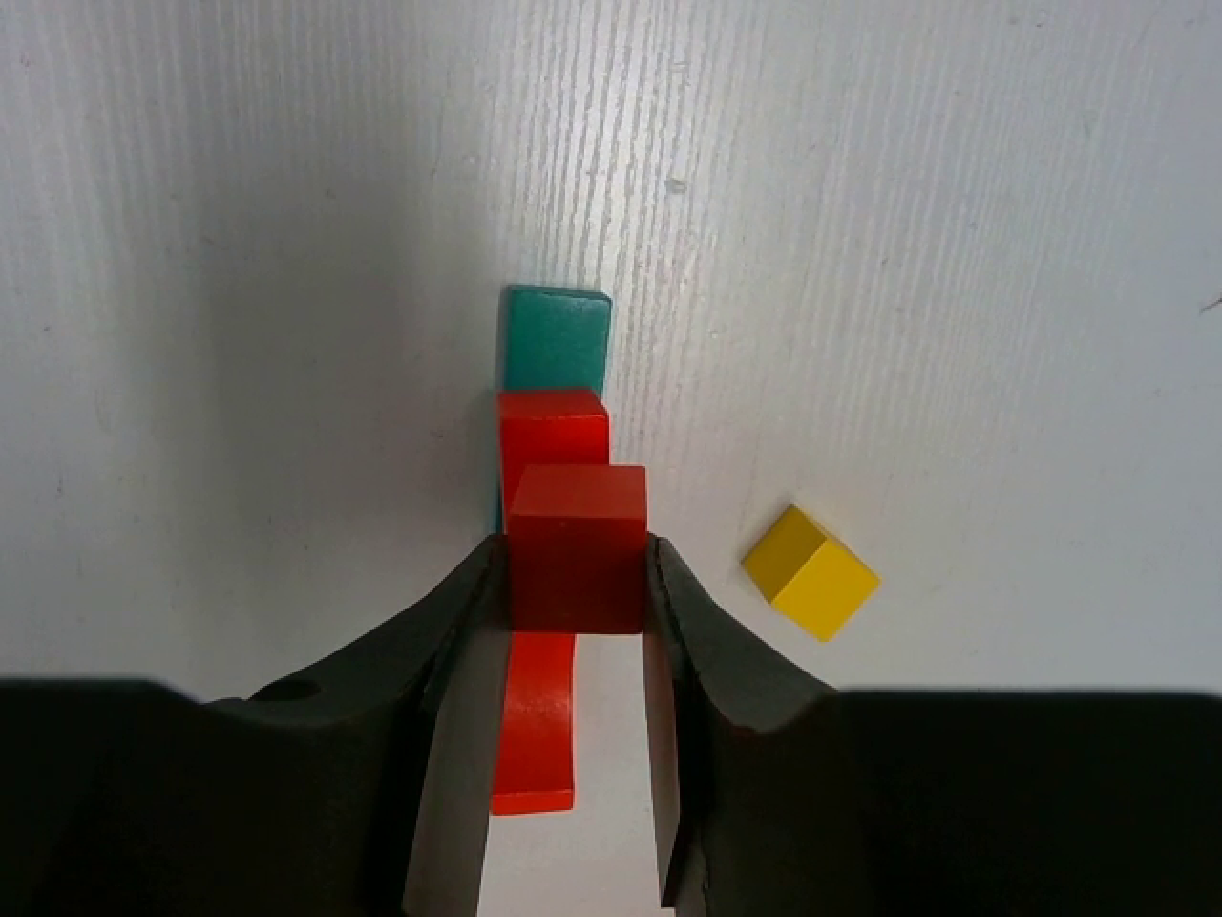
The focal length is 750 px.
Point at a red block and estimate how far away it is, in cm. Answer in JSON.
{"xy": [575, 524], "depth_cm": 13.8}
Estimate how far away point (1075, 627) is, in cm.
26.7
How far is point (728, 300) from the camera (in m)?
0.204
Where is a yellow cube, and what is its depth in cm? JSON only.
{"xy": [804, 572], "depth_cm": 21.1}
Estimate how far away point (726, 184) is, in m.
0.193
